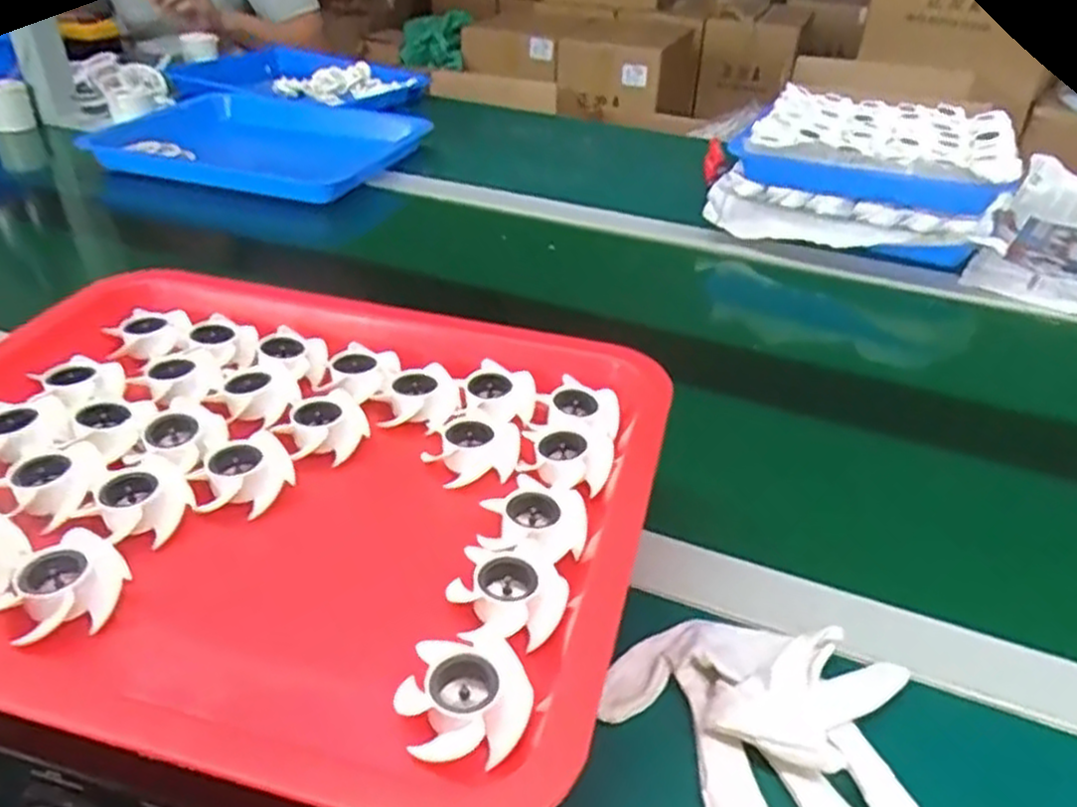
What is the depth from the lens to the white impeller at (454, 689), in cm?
26.1
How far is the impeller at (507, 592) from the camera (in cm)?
29.9
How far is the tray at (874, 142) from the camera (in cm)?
84.8
